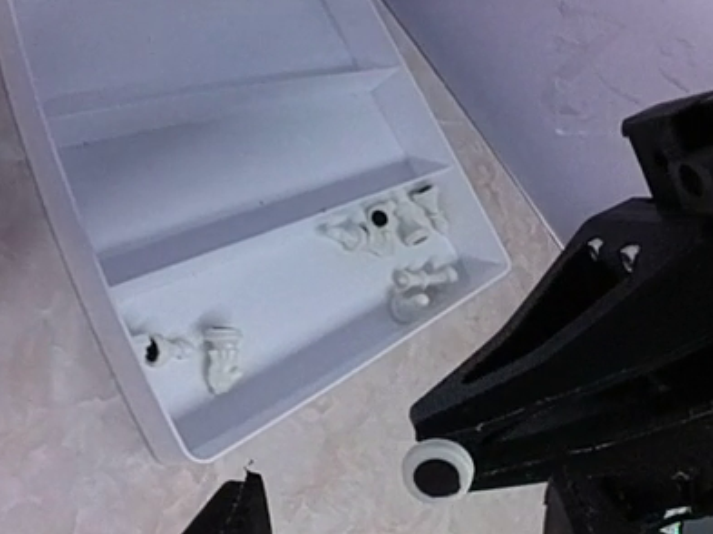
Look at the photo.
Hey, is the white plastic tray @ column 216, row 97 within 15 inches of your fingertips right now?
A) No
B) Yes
B
